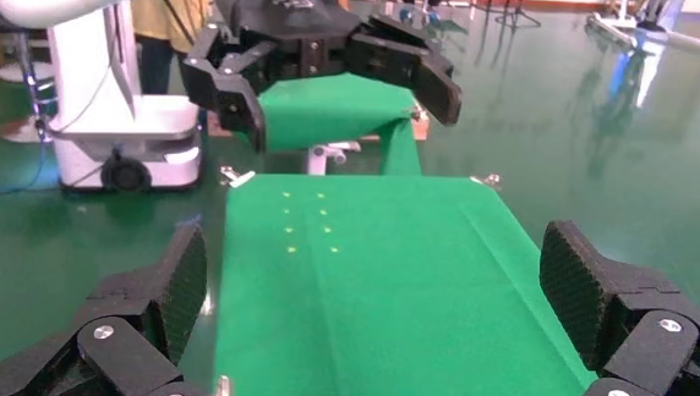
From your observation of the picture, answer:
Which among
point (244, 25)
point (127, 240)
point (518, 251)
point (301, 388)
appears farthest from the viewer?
point (127, 240)

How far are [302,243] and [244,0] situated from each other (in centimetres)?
65.3

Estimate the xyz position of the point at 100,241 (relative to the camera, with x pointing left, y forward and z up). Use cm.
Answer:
(84.6, 179.1, -14.8)

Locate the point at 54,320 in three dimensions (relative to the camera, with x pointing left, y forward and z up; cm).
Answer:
(84.0, 148.8, -35.0)

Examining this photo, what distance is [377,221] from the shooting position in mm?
1028

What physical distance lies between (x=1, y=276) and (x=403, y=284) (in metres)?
1.391

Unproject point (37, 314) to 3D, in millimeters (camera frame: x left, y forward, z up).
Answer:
(895, 1498, -335)

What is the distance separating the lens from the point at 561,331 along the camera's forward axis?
0.795 metres

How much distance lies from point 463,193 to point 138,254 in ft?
3.704

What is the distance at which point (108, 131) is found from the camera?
193.3 centimetres

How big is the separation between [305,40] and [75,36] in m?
1.823

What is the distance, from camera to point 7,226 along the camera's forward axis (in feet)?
6.031

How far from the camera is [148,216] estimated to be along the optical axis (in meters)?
1.929

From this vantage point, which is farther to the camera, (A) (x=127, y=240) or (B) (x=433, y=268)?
(A) (x=127, y=240)

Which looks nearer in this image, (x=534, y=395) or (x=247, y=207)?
(x=534, y=395)

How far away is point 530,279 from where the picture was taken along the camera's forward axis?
0.900 metres

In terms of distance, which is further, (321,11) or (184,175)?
(184,175)

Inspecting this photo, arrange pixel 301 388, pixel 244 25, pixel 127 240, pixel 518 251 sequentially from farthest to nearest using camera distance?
pixel 127 240 > pixel 518 251 > pixel 301 388 > pixel 244 25

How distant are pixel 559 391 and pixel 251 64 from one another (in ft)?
2.043

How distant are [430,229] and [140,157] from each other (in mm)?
1411

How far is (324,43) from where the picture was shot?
0.999ft

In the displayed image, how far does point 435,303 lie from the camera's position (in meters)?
0.831

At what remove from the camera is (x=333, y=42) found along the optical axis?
1.008ft
